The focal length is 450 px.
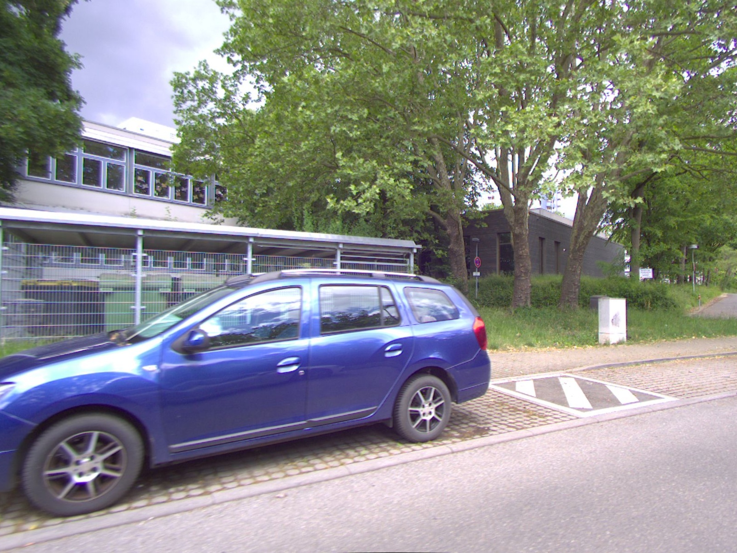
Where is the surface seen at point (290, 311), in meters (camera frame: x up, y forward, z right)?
(-0.29, 3.96, -0.66)

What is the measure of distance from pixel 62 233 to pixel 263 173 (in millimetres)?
6863

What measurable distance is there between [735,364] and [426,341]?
7.15 m

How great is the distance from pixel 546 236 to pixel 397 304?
34.8 metres

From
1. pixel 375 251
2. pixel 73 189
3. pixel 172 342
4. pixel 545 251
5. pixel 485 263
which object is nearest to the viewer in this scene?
pixel 172 342

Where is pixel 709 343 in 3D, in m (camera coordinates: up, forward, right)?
(-1.55, 10.41, 8.21)

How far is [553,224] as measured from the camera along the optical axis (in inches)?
1459

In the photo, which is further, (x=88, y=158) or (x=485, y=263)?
(x=485, y=263)

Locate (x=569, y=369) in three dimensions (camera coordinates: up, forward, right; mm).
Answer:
(-1505, 7418, 3375)

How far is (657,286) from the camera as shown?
2333 centimetres

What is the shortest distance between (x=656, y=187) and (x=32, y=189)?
3683cm

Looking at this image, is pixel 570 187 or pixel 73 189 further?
pixel 73 189

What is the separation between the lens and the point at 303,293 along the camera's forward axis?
379 centimetres

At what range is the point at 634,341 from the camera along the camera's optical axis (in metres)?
10.5

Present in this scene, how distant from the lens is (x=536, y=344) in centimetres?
976

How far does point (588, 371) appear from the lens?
7.27 m

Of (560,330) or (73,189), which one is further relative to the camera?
(73,189)

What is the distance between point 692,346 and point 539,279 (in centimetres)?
1685

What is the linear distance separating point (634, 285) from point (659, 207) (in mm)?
10552

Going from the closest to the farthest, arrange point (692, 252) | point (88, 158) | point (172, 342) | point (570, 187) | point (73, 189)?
point (172, 342) → point (570, 187) → point (73, 189) → point (88, 158) → point (692, 252)

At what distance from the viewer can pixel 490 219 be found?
3305cm

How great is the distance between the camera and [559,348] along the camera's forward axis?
9430 mm

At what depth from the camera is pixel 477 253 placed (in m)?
33.6
